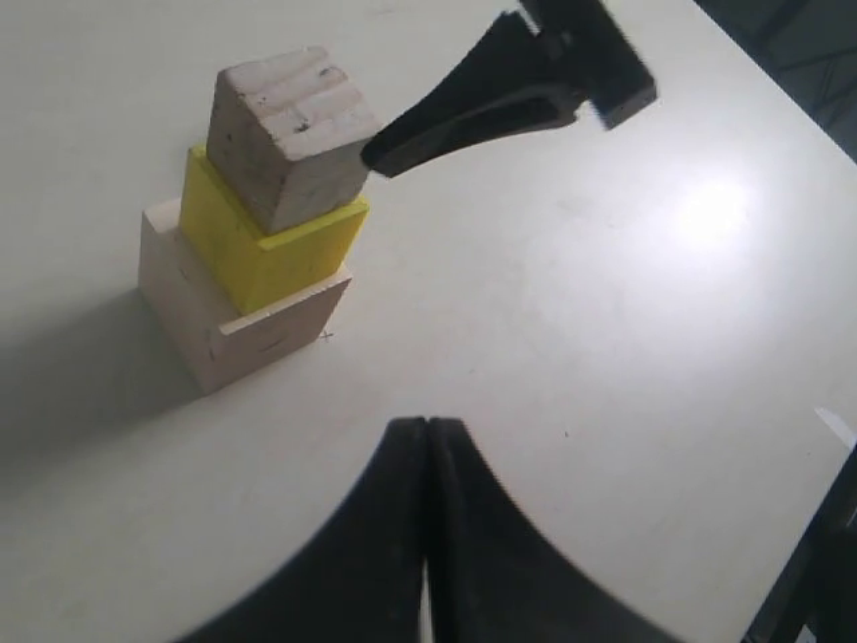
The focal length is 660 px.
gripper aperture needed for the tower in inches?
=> around 3.4 inches
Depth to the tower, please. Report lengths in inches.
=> around 11.0 inches
